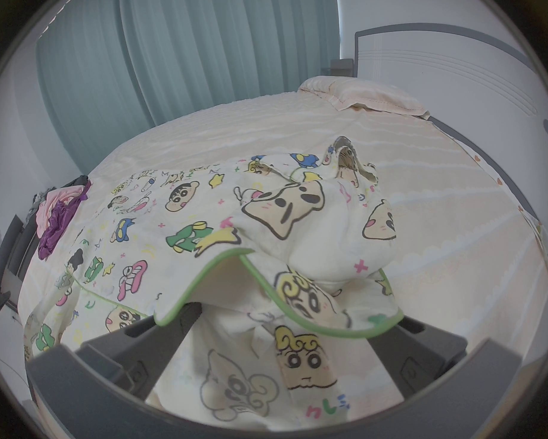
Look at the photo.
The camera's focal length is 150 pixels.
camera-to-point (233, 98) distance - 42.9 inches
measured depth of point (402, 260) - 4.3 inches
distance camera to point (304, 96) - 24.9 inches
point (290, 119) depth value - 14.5 inches
depth reading for point (341, 93) - 16.6 inches
point (174, 270) camera range - 4.8 inches
range to point (174, 95) - 37.7 inches
